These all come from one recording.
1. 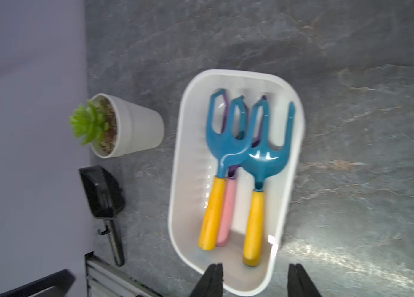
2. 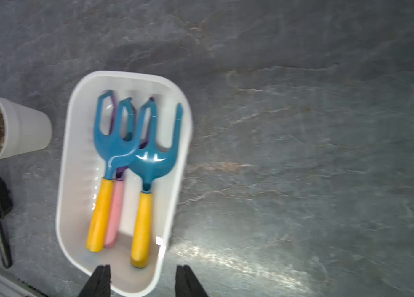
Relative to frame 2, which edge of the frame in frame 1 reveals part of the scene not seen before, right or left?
left
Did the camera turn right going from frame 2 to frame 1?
no
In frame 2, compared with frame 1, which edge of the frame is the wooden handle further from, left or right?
right
